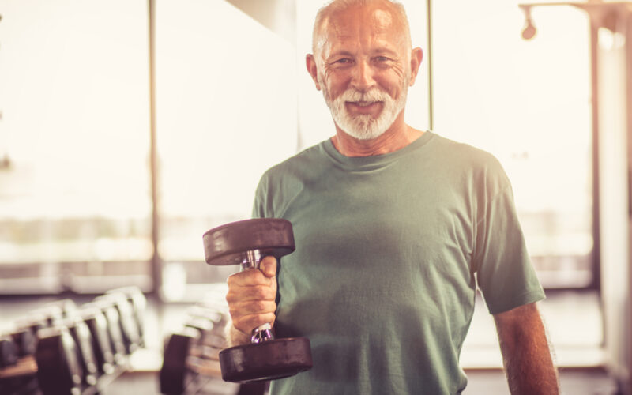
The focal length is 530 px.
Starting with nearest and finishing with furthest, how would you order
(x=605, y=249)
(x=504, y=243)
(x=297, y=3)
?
1. (x=504, y=243)
2. (x=297, y=3)
3. (x=605, y=249)

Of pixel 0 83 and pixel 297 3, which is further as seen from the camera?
pixel 0 83

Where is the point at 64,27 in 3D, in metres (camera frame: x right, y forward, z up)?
(-2.14, 4.48, 1.45)

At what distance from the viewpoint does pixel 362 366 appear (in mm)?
1043

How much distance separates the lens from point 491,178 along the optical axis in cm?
112

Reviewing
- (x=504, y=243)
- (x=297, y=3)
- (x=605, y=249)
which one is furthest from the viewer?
(x=605, y=249)

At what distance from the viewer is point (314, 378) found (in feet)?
3.56

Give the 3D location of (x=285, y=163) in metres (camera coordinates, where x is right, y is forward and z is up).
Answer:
(-0.07, 1.26, 0.08)

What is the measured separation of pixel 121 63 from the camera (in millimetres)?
4422

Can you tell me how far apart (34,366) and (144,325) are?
1361mm

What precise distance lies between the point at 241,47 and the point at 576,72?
9.07ft

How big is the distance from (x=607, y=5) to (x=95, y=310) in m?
3.94

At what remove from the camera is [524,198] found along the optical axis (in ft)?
14.0

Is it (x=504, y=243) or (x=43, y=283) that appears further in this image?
(x=43, y=283)

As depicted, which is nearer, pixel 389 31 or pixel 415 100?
pixel 389 31

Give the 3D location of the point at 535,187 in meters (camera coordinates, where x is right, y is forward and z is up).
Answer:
(1.79, 4.30, 0.08)

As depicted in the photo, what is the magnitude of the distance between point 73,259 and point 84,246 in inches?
6.9

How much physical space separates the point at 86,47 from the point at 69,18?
30 cm

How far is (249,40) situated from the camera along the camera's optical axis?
4.27 m

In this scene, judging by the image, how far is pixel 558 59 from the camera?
429cm

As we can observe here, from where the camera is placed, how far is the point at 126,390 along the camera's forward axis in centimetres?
397

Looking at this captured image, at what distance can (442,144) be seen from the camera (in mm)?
1175

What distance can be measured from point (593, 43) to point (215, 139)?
324 cm
